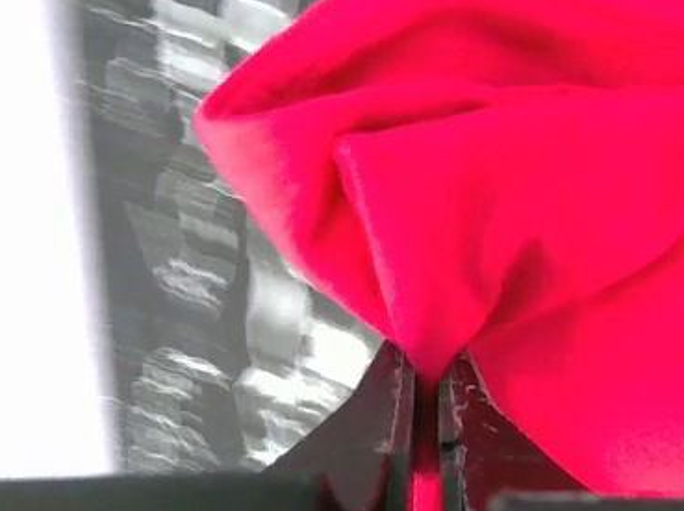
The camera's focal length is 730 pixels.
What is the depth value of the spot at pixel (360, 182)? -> 0.126 m
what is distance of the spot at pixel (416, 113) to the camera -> 0.131 m
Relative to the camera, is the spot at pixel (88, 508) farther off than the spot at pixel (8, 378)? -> Nope
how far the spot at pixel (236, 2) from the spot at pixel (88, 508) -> 0.232 m
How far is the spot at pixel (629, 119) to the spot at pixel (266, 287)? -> 0.161 m
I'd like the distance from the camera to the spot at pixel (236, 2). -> 0.245 m
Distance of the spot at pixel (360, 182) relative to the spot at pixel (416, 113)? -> 0.017 m
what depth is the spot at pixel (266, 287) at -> 0.262 m
